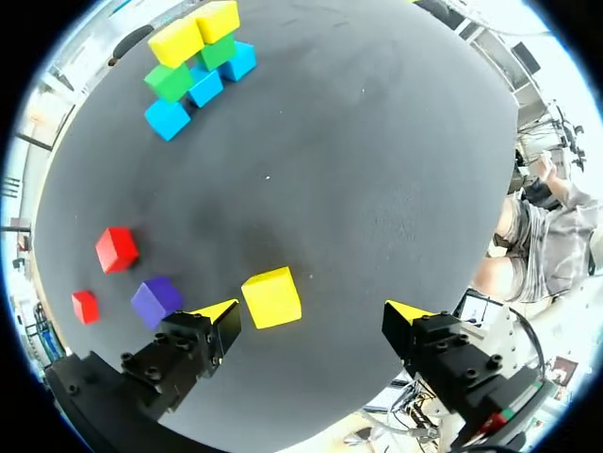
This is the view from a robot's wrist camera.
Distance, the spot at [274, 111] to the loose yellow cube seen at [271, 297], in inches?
roughly 5.7 inches

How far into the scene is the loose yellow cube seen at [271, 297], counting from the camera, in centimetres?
roughly 11.2 centimetres

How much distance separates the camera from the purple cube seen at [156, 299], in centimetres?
roughly 10.4 centimetres

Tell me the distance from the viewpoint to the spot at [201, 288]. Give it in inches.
roughly 5.3 inches

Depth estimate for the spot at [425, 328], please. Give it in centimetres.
roughly 6.3 centimetres

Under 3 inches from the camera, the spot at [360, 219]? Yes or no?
no

